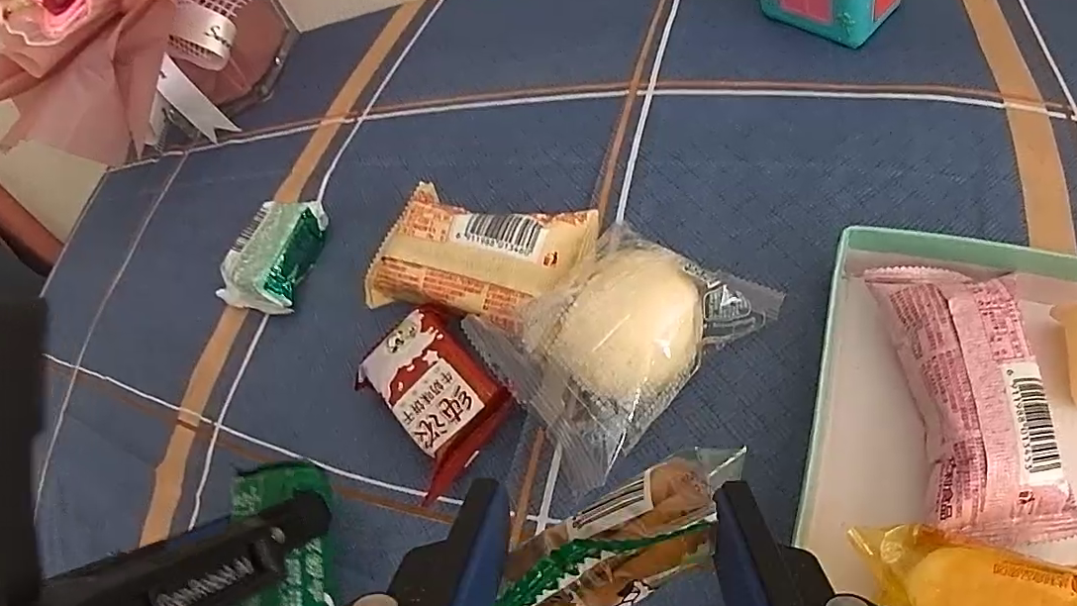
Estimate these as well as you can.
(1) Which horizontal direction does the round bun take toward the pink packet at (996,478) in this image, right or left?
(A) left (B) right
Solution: B
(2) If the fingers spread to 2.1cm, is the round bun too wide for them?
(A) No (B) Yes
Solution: B
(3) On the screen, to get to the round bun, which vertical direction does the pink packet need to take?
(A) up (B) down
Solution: A
